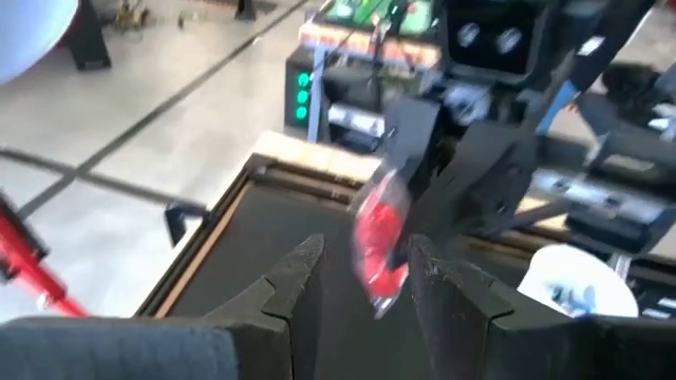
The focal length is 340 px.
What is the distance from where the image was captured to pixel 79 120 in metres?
2.25

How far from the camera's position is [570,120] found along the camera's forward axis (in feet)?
9.26

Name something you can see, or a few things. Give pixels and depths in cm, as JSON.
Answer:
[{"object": "sweet", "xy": [377, 243], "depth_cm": 13.3}]

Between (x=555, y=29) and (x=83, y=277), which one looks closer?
(x=555, y=29)

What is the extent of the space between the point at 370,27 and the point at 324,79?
5.142 ft

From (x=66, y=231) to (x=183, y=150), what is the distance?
0.77m

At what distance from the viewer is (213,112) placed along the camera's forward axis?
2496 mm

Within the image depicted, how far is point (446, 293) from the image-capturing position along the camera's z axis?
0.251ft

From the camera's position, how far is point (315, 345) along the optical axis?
8.7 cm

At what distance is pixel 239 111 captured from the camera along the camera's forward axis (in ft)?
8.35

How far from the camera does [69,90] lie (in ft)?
8.21

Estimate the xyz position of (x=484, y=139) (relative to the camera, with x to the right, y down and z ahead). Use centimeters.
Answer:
(6.3, -2.3, 14.8)

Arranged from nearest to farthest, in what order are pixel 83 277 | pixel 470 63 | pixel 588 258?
pixel 470 63, pixel 588 258, pixel 83 277

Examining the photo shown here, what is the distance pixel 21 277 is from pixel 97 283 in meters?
1.42

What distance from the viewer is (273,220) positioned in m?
0.67

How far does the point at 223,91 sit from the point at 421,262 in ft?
9.60

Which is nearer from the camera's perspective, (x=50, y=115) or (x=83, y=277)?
(x=83, y=277)

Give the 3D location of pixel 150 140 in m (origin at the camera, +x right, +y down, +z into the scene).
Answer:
(-1.217, -0.333, 2.179)
